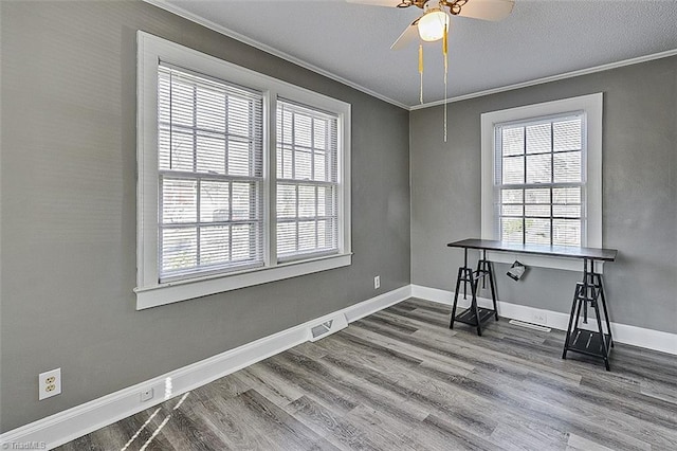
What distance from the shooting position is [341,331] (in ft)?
11.1

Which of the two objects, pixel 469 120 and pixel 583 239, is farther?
pixel 469 120

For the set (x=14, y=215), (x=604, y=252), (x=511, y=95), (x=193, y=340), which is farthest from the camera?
(x=511, y=95)

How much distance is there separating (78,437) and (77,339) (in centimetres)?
52

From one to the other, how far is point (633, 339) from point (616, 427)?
1531mm

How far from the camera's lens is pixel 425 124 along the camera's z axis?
435 centimetres

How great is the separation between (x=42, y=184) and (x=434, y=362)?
9.21 ft

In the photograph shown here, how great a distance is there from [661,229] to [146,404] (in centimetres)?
415

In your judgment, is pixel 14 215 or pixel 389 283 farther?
pixel 389 283

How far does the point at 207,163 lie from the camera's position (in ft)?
8.06

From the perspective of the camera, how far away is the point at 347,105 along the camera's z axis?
3527mm

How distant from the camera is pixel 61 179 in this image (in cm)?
183

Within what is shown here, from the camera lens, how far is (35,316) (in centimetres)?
176

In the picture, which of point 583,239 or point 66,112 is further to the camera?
point 583,239

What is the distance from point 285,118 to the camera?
2992 mm

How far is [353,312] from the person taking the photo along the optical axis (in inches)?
146

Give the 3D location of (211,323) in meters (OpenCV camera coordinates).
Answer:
(-0.92, 0.70, 2.48)

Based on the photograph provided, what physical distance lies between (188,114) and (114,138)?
510mm

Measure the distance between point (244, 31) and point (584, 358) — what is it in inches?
144

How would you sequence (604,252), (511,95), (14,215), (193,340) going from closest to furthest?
(14,215)
(193,340)
(604,252)
(511,95)

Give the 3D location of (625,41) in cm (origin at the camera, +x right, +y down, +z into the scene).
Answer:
(220, -141, 265)

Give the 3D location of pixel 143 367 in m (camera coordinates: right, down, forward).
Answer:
(-1.21, 0.89, 2.15)

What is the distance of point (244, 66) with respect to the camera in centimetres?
264
